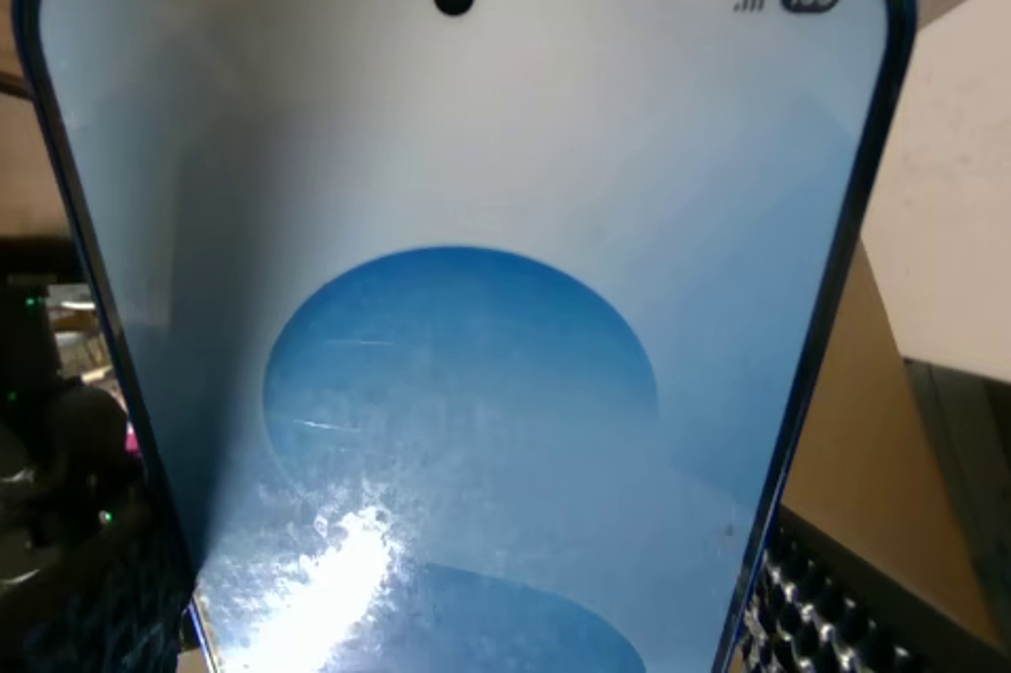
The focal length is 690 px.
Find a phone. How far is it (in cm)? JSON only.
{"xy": [469, 155], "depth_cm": 6.6}
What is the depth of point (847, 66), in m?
0.06
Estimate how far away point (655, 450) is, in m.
0.08
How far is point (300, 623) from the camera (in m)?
0.10
